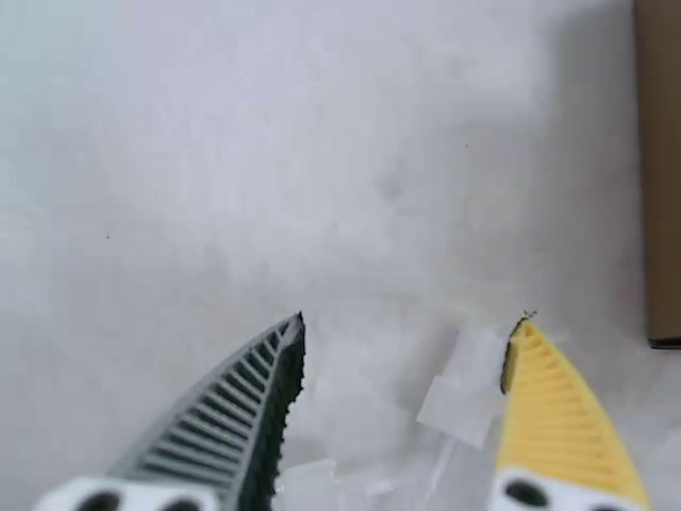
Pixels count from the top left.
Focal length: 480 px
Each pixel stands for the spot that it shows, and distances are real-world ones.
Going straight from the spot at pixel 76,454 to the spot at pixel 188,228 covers 3.7 inches.
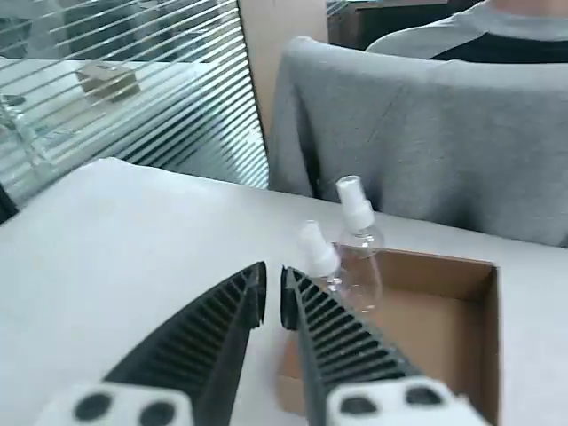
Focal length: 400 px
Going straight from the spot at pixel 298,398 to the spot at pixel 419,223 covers 11.5 inches.
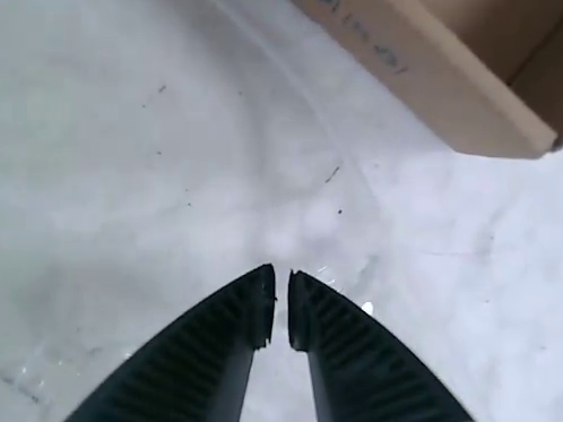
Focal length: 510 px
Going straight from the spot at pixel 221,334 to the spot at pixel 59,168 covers 3.1 inches.
